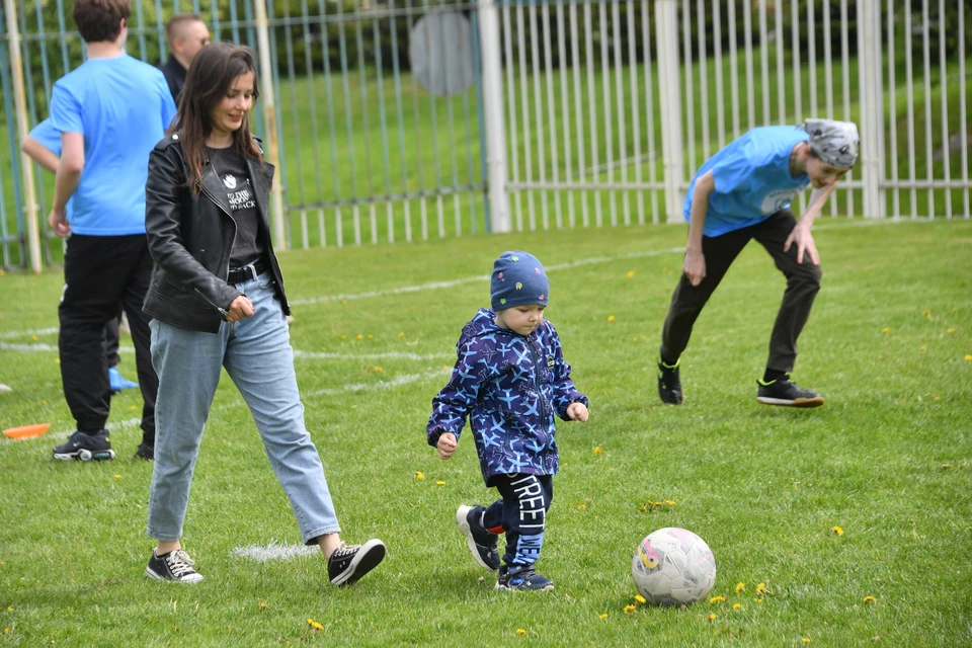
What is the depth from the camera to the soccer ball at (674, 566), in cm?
783.6
